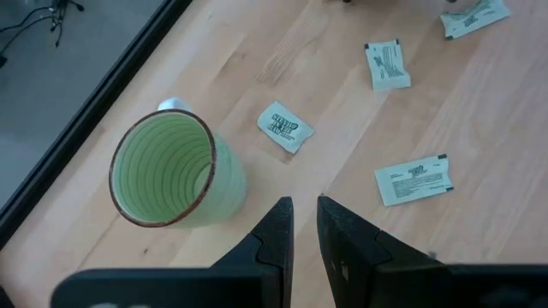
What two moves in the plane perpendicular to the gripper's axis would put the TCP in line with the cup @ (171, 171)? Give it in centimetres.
left: 10.9 / down: 4.6

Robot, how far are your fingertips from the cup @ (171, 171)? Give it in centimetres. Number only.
18.5

